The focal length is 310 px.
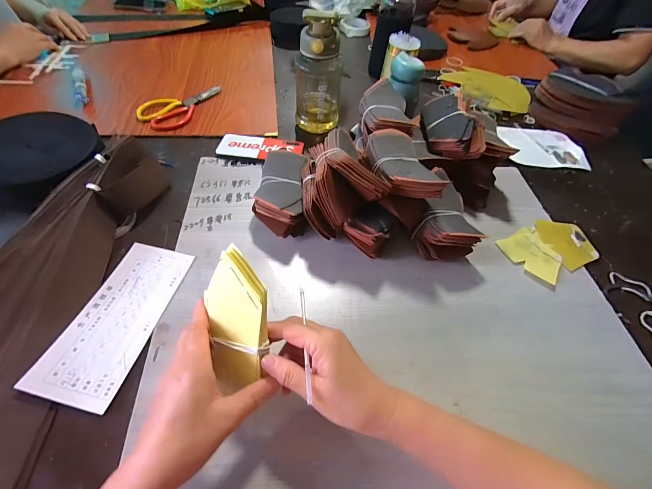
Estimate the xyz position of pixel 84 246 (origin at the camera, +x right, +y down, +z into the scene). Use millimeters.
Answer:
(-320, 3, 399)

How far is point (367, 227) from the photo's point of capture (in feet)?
1.372

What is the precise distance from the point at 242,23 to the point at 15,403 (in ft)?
3.765

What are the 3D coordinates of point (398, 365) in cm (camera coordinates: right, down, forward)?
(8.7, 14.6, 37.1)

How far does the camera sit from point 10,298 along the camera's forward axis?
35.1 cm

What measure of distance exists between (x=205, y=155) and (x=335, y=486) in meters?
0.561

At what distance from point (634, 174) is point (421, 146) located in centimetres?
51.7

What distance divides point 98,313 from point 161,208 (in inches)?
7.63

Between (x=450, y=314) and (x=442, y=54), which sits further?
(x=442, y=54)

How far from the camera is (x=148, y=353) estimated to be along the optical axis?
0.354 metres

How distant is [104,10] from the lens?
1.066m

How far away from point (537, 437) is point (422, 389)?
12.5 centimetres

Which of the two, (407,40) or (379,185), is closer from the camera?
(379,185)

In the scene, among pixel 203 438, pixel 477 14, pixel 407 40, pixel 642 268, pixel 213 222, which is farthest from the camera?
pixel 477 14

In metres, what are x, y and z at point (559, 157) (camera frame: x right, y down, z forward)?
(0.531, -0.198, 0.719)

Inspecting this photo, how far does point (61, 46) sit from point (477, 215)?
1116mm

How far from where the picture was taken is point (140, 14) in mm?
1094

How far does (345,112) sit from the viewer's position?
732 mm

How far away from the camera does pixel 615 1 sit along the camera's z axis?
3.548 feet

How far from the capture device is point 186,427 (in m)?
0.236

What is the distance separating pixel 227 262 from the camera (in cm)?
29.7

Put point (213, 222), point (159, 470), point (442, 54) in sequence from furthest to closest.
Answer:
point (442, 54), point (213, 222), point (159, 470)

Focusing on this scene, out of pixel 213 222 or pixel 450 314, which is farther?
pixel 213 222
